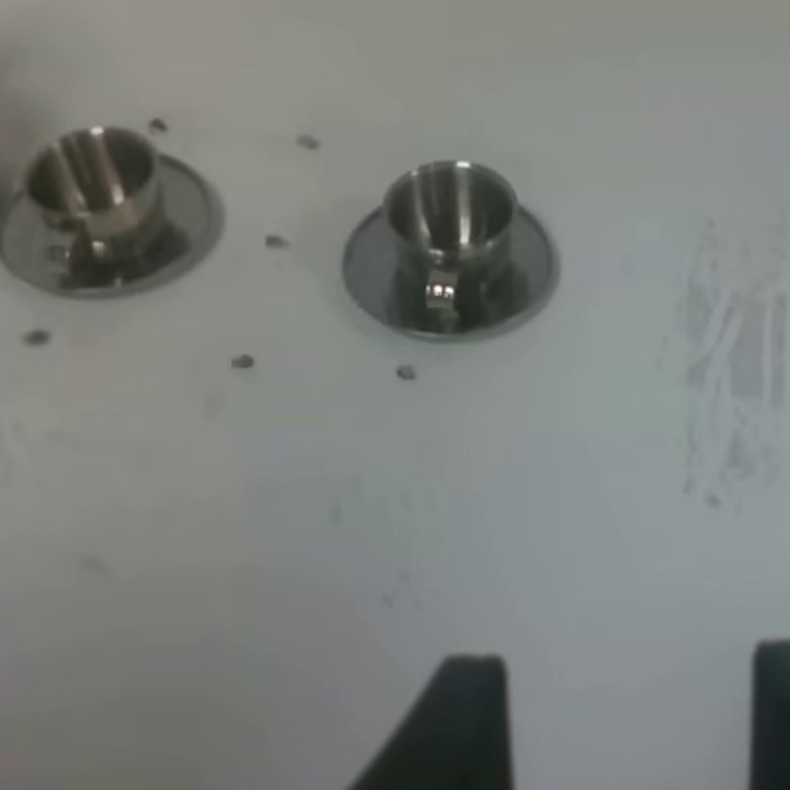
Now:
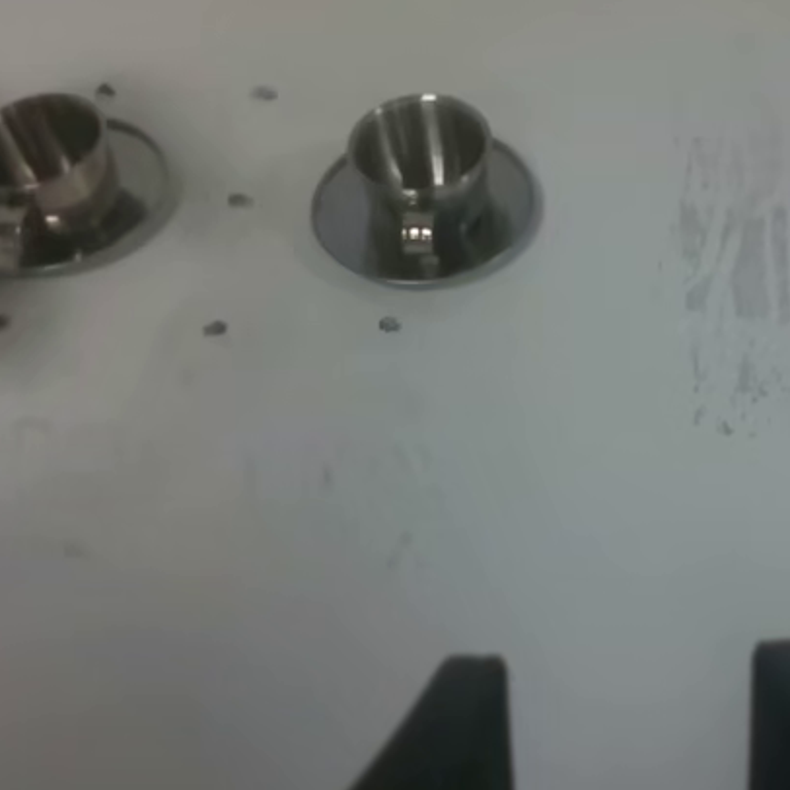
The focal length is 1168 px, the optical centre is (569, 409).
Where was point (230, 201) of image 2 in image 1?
[267, 242]
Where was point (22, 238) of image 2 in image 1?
[70, 261]
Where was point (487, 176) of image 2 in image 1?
[510, 241]
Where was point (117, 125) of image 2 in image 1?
[168, 161]
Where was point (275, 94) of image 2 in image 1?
[318, 143]
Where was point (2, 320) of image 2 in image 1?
[43, 335]
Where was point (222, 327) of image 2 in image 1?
[250, 361]
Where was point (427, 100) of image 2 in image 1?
[460, 166]
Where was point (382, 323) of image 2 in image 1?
[400, 371]
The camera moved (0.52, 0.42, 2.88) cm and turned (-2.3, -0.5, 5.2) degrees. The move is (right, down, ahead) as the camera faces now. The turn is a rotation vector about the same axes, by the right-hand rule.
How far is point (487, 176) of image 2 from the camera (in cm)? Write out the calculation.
Same point in image 1: (510, 241)
Lens distortion: small
With the camera's turn undone = (510, 241) rotated by (2.3, 0.5, -5.2) degrees = (503, 199)
Parallax in y = 199 - 176 = 23 px
Pixels from centre = 199 - 409 = -210 px
Depth = (focal length * move down - pixels from centre * move ahead) / parallax = (1168 * 0.42 - (-210) * 2.88) / 23 = (490.56 - (-604.8)) / 23 = 1095.36 / 23 = 47.6 cm
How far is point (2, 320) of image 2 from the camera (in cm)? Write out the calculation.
Same point in image 1: (43, 335)
Lens distortion: small
With the camera's turn undone = (43, 335) rotated by (2.3, 0.5, -5.2) degrees = (47, 336)
Parallax in x = 47 - 2 = 45 px
Pixels from centre = 47 - 569 = -522 px
Depth = (focal length * move right - pixels from centre * move ahead) / parallax = (1168 * 0.52 - (-522) * 2.88) / 45 = (607.36 - (-1503.36)) / 45 = 2110.72 / 45 = 46.9 cm
